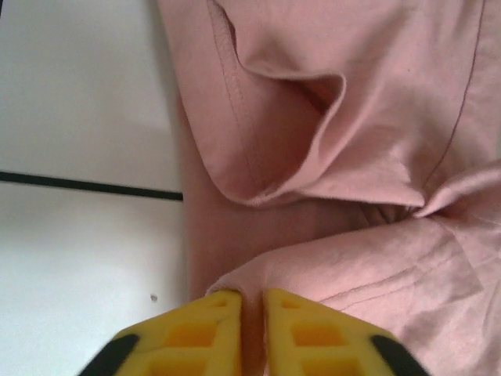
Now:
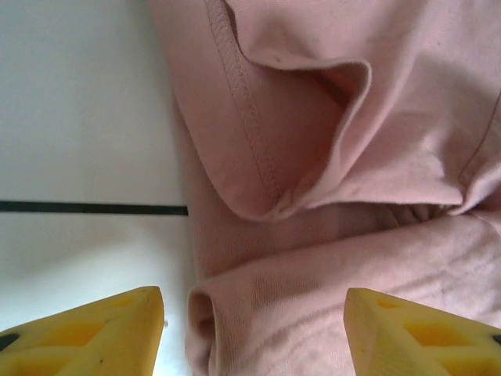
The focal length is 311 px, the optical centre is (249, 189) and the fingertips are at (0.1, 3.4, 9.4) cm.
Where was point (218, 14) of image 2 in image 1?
[221, 28]
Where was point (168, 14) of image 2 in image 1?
[179, 25]
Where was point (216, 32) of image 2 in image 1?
[218, 43]
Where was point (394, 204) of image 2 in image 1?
[365, 203]
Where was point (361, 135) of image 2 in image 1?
[337, 139]
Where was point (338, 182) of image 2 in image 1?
[316, 178]
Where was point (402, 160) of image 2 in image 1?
[373, 164]
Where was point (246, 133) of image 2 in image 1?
[239, 130]
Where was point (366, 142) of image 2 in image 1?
[342, 146]
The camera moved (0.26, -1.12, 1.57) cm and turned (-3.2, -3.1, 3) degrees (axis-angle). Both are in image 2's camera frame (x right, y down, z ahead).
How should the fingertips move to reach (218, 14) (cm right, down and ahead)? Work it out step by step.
In image 1: (221, 28)
Lens distortion: small
Corrected for the turn = (221, 28) rotated by (3.2, 3.1, -3) degrees = (228, 7)
Disparity in x = 228 - 218 = 10 px
Pixels from centre = 228 - 249 = -21 px
Depth = (focal length × move right - pixels from centre × move ahead) / disparity = (311 × 0.26 - (-21) × 1.57) / 10 = (80.86 - (-32.97)) / 10 = 113.83 / 10 = 11.4 cm
Right of the camera = (x - centre x) × depth / focal length = (218 - 249) × 11.4 / 311 = -1.1 cm
Down from the camera = (y - centre y) × depth / focal length = (14 - 189) × 11.4 / 311 = -6.4 cm
From the fingertips = (right, down, depth) - fingertips = (-1.1, -6.4, 11.4) - (0.1, 3.4, 9.4) = (-1.2, -9.8, 2.0) cm
If I closed now, would that point be between the fingertips? no
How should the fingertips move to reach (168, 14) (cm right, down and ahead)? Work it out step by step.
In image 1: (179, 25)
Lens distortion: small
Corrected for the turn = (179, 25) rotated by (3.2, 3.1, -3) degrees = (186, 8)
Disparity in x = 186 - 168 = 18 px
Pixels from centre = 186 - 249 = -63 px
Depth = (focal length × move right - pixels from centre × move ahead) / disparity = (311 × 0.26 - (-63) × 1.57) / 18 = (80.86 - (-98.91)) / 18 = 179.77 / 18 = 10.0 cm
Right of the camera = (x - centre x) × depth / focal length = (168 - 249) × 10.0 / 311 = -2.6 cm
Down from the camera = (y - centre y) × depth / focal length = (14 - 189) × 10.0 / 311 = -5.6 cm
From the fingertips = (right, down, depth) - fingertips = (-2.6, -5.6, 10.0) - (0.1, 3.4, 9.4) = (-2.7, -9.0, 0.6) cm
If I closed now, would that point be between the fingertips? no
